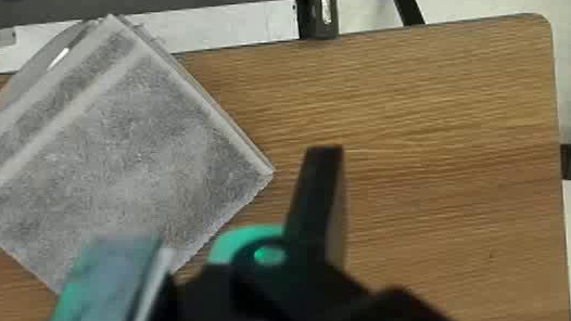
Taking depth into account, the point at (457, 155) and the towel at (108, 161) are 26.9 centimetres apart.
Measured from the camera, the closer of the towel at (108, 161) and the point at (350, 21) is the towel at (108, 161).
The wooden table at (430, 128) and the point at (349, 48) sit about 9.4 centimetres from each other.
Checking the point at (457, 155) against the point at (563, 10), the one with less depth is the point at (457, 155).
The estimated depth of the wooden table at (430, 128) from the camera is 64.3 centimetres.
